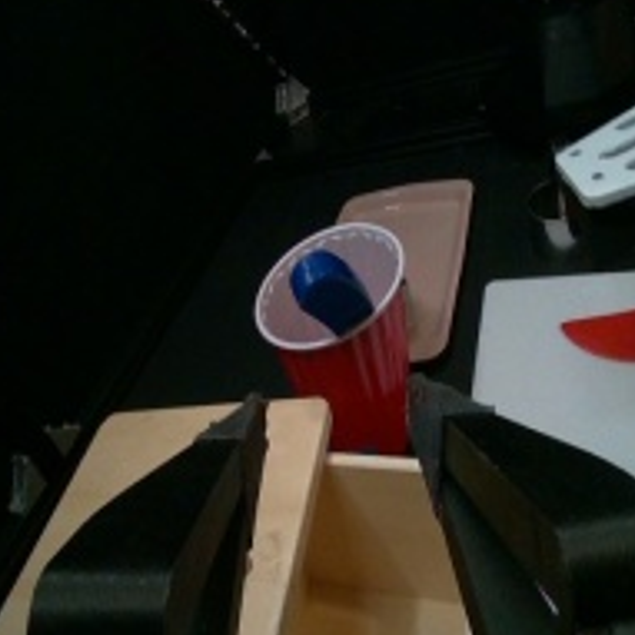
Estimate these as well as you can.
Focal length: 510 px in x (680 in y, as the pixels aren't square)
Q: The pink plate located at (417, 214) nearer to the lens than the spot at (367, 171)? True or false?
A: True.
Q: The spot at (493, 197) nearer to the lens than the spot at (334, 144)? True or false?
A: True.
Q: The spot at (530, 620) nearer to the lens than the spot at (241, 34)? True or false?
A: True.
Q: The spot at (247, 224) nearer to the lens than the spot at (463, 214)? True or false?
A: False.
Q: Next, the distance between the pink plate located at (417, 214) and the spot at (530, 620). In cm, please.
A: 44.7 centimetres.
